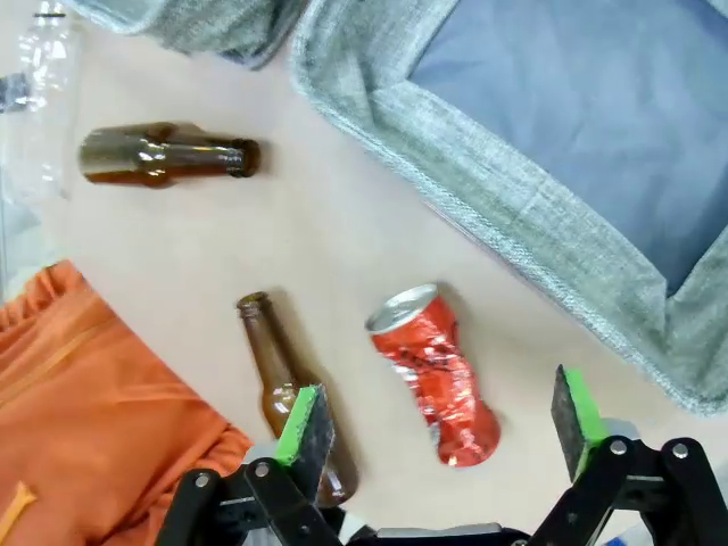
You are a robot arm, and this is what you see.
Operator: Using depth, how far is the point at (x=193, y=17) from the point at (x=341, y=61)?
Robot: approx 8.6 centimeters
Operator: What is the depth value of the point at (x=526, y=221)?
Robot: Looks like 21.9 centimeters.
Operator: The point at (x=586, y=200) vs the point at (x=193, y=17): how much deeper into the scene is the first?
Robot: The point at (x=586, y=200) is 3.0 centimeters farther back.
